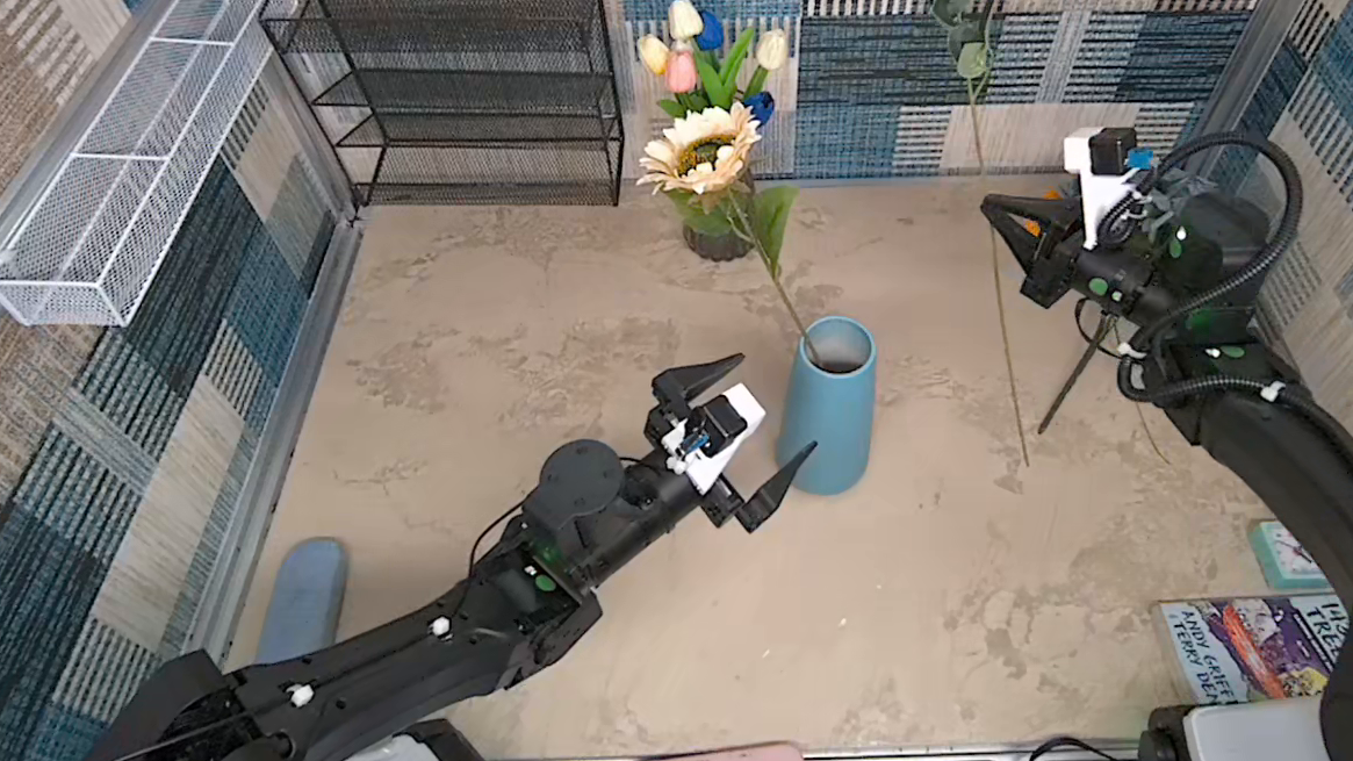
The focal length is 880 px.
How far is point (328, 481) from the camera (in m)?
0.95
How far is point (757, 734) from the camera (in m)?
0.80
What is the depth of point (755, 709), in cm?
81.1
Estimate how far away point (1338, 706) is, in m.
0.48
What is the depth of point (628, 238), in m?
1.18
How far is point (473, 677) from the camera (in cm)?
56.4
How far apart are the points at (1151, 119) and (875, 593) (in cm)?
76.7
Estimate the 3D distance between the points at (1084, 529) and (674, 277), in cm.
55.9
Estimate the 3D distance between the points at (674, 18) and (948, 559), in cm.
63.8
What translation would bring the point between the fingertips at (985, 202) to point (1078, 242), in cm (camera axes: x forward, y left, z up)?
-8.8, -5.0, -3.8
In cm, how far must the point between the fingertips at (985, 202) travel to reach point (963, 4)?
17.6
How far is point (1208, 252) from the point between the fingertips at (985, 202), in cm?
20.6
